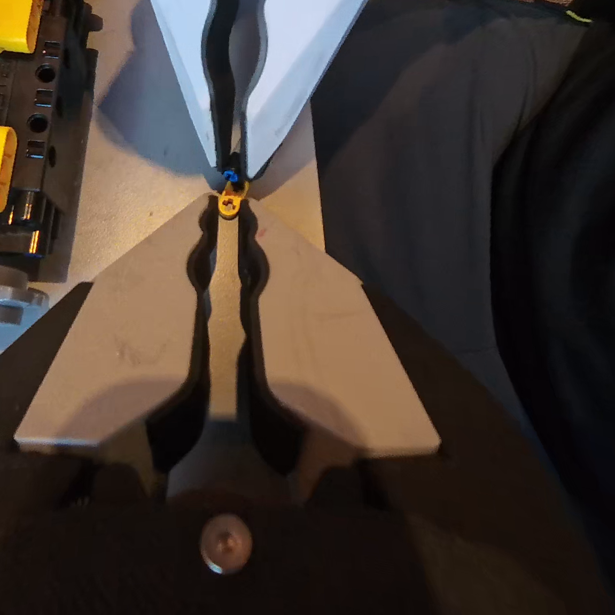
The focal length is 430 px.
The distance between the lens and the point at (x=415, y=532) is six centimetres.
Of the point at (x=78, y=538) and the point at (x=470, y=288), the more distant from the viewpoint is the point at (x=470, y=288).
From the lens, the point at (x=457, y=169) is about twenty-eight centimetres away.
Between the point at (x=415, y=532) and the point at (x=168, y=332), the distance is five centimetres.
